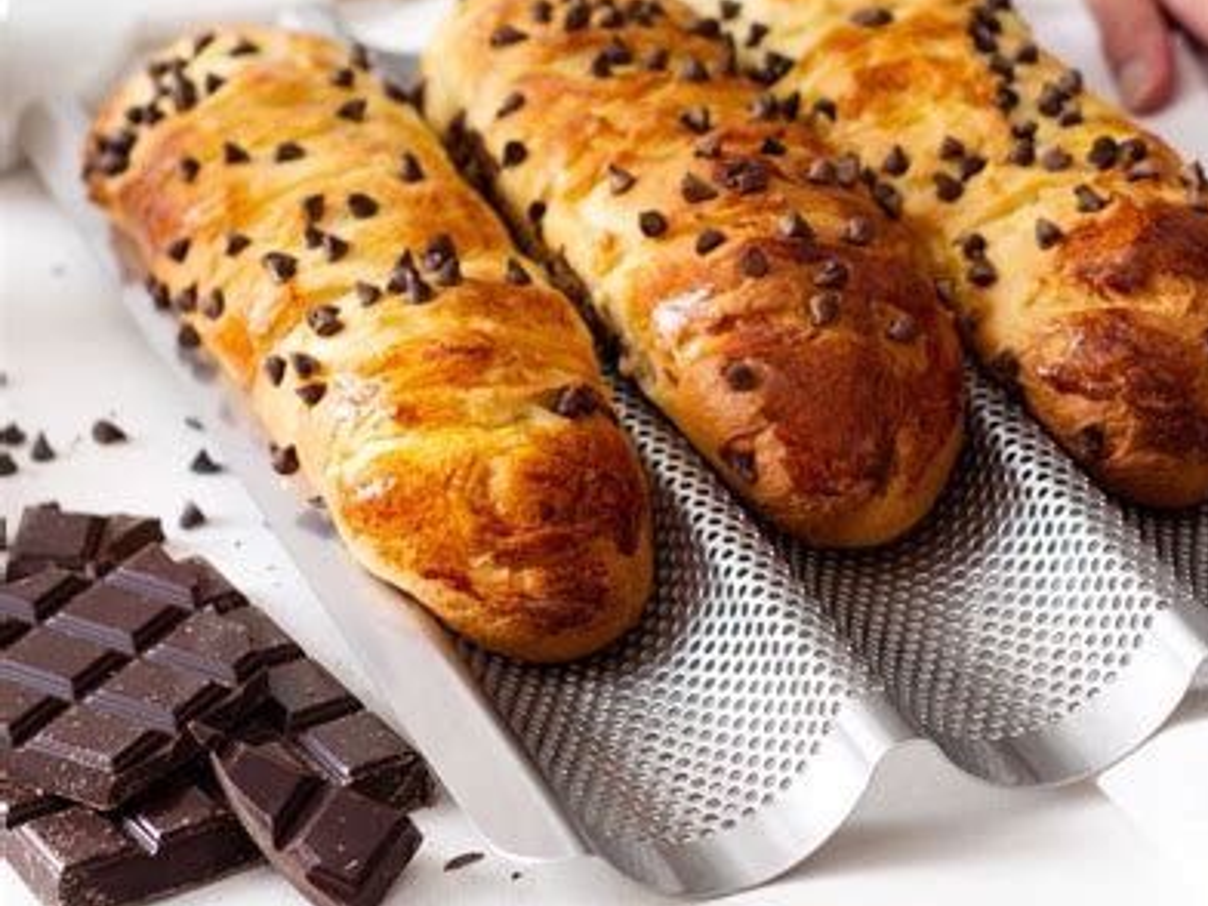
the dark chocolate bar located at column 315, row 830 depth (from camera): 1.05 meters
